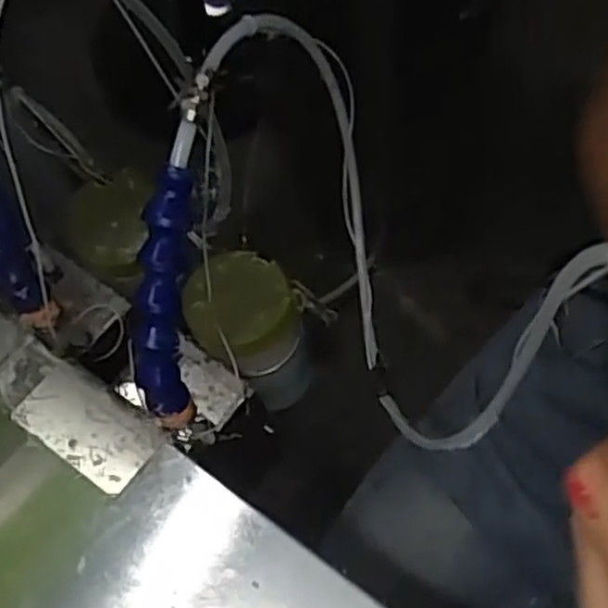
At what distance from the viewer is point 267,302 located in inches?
19.80

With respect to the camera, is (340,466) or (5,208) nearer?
(5,208)

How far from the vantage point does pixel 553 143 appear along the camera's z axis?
112.5 cm

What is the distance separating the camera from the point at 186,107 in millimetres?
370

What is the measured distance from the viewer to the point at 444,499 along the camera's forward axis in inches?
20.91

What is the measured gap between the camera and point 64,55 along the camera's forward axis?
1195 millimetres

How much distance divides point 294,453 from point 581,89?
2.258 feet

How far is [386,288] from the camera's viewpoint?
1249mm

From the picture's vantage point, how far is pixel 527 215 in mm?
1225

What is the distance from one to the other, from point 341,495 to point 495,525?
715 mm

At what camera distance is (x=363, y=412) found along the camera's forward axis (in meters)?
1.206

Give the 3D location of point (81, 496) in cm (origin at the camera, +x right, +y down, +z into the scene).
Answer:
(-12.6, 11.0, 41.9)

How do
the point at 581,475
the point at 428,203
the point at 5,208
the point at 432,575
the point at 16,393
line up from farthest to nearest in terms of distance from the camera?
the point at 428,203 → the point at 432,575 → the point at 16,393 → the point at 5,208 → the point at 581,475

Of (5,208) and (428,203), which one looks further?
(428,203)

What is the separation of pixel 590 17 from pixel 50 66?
30.59 inches

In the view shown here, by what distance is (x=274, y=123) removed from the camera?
1.079m

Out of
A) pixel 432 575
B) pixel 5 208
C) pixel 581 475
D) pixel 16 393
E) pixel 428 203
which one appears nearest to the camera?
pixel 581 475

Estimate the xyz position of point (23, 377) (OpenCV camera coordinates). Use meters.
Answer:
(-0.170, 0.046, 0.461)

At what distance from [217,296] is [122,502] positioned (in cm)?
15.3

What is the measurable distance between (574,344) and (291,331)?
0.207 metres

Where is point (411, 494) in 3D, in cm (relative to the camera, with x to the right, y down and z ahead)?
(8.3, 14.7, 55.3)

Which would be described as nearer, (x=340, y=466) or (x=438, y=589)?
(x=438, y=589)

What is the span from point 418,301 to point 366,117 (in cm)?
35.8
